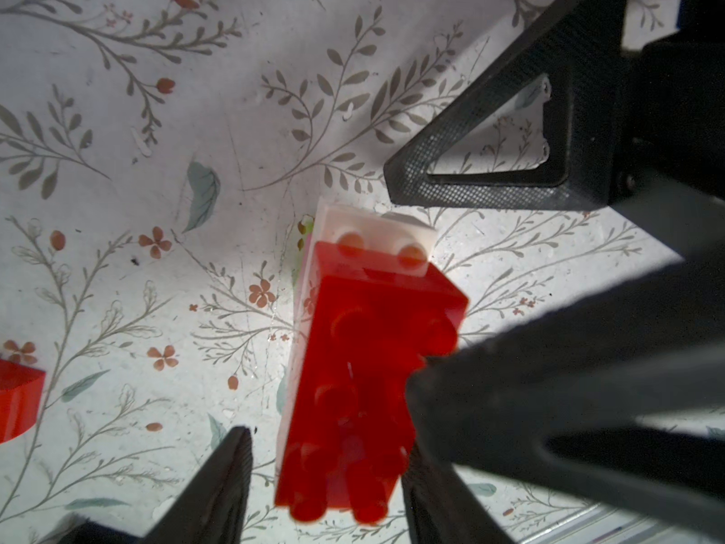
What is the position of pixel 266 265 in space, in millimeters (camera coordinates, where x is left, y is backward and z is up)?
(42, -128, 2)

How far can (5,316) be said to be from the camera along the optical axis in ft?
0.376

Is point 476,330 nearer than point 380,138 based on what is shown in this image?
No

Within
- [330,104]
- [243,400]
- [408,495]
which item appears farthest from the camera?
[243,400]

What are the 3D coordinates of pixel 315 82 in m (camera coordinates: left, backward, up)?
(0.017, -0.109, 0.064)

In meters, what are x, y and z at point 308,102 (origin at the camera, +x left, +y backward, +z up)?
(0.020, -0.110, 0.058)

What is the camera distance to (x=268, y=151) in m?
0.113

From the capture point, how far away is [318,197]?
0.122 meters

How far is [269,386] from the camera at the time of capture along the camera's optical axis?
0.150 metres

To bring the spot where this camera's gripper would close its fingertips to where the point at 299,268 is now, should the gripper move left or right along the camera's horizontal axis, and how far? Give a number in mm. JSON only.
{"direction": "left", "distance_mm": 19}

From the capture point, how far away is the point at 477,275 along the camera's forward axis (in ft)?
0.496

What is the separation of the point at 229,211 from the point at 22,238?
0.262ft

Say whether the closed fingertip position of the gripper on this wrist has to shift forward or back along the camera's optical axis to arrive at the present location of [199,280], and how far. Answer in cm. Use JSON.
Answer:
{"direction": "forward", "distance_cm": 3.0}

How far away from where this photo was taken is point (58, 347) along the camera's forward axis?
0.404 feet

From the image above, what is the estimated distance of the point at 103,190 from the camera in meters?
0.106

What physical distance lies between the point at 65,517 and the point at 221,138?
0.705 feet

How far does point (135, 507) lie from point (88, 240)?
0.147 m

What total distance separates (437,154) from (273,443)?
6.10 inches

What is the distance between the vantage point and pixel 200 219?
4.60 inches

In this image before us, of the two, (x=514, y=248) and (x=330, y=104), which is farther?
(x=514, y=248)

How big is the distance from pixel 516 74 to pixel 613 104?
28mm

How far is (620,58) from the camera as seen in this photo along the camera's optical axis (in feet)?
0.280

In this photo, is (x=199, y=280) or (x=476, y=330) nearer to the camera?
(x=199, y=280)

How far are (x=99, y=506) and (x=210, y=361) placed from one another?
113 millimetres

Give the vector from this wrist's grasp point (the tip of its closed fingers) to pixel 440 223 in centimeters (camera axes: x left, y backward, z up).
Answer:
(-4.2, -4.2, 7.0)

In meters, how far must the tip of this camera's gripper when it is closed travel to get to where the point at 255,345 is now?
0.064

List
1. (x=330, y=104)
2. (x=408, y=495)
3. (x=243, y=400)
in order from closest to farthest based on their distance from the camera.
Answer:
1. (x=408, y=495)
2. (x=330, y=104)
3. (x=243, y=400)
